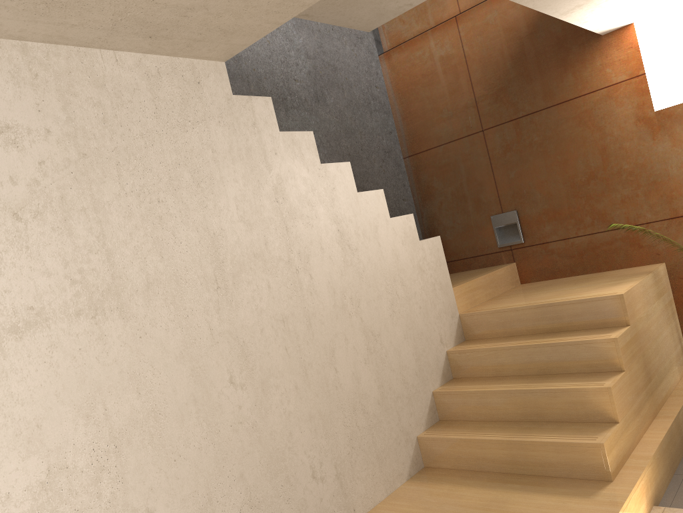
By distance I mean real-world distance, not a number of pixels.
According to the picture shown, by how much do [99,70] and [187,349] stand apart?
116 centimetres

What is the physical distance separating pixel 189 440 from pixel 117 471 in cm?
31

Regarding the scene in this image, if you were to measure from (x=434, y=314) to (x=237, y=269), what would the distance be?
1547 millimetres

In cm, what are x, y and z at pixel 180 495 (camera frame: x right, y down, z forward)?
(-62, 91, 227)

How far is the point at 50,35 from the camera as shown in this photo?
7.01 feet

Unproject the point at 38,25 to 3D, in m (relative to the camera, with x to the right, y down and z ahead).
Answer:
(-1.05, -0.80, 2.04)

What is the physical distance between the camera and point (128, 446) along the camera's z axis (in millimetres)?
2154

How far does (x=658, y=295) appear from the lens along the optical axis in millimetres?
3759

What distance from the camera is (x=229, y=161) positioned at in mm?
2728

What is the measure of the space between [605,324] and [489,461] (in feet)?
3.37

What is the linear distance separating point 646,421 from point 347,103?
3.09 m

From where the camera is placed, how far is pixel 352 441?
3.01 m

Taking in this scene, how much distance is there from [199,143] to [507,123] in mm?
2766

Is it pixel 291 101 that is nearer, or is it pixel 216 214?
pixel 216 214

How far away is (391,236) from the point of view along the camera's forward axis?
11.6 ft

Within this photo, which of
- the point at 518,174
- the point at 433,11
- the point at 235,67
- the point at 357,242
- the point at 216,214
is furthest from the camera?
the point at 433,11

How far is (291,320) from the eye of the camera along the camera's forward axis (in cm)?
284

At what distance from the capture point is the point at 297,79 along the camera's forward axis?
4.38 metres

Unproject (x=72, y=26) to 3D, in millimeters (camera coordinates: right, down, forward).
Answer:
(-959, -818, 2107)

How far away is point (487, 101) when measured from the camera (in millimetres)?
4630

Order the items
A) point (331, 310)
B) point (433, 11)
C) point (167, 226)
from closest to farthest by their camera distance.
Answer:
point (167, 226), point (331, 310), point (433, 11)

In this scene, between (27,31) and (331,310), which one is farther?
(331,310)

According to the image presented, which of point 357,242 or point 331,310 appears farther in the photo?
point 357,242
